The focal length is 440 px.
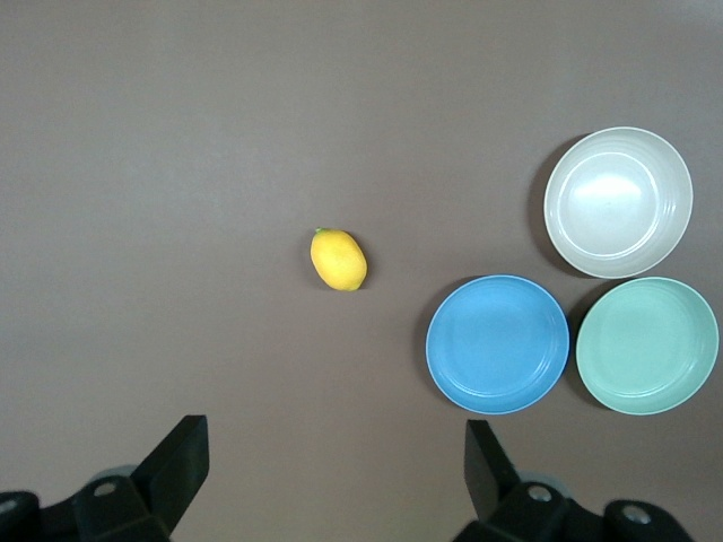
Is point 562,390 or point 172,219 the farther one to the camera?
point 562,390

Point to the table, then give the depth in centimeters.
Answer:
(336, 451), 64.7 centimeters

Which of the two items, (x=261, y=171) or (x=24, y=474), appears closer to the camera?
(x=261, y=171)

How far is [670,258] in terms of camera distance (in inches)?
23.99

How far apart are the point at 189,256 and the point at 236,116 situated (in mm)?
200

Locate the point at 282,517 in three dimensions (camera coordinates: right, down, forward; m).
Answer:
(-0.125, 0.368, 0.661)

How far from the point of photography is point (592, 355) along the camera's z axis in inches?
24.40

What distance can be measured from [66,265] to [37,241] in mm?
50

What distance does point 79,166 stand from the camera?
0.585m

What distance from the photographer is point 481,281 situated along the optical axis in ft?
1.968

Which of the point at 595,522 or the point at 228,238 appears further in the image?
the point at 228,238

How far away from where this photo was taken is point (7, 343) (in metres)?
0.619

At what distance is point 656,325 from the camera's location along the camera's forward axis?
0.619m

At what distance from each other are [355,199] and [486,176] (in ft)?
0.591

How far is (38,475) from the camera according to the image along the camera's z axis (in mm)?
648

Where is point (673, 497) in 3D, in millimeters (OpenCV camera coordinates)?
(469, 337, 660)

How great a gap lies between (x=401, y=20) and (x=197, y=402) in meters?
0.596

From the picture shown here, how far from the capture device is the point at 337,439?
0.645 metres
